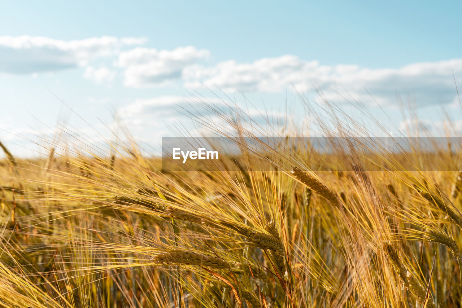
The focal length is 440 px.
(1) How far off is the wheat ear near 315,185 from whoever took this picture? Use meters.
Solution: 0.523
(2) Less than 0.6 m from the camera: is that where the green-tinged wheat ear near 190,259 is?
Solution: yes
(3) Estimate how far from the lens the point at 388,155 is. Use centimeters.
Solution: 56.1
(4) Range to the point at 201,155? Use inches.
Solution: 19.7
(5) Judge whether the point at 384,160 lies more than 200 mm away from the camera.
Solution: yes
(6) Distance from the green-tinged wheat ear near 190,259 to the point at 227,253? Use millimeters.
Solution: 135
